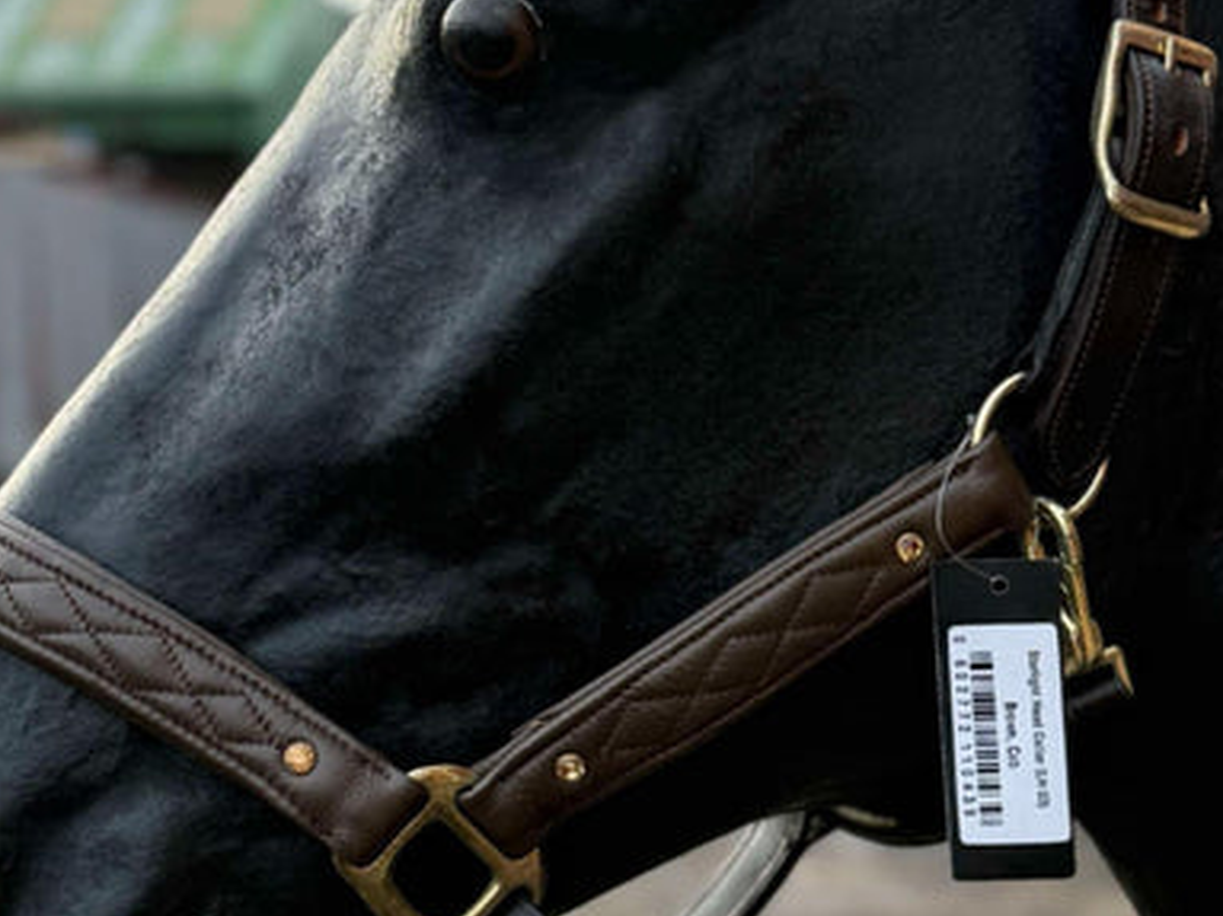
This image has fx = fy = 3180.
What does the brass buckle located at (1109, 113) measure across, in mm? Answer in JSON.
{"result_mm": 38}
What distance is the brass buckle located at (1109, 113) from the camera at, in mm? Answer in JSON.
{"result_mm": 935}
please estimate depth for the gold buckle located at (474, 840)
Answer in mm. Answer in JSON.
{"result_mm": 947}
length the brass buckle located at (1109, 113) please
Answer in mm. Answer in JSON.
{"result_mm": 61}
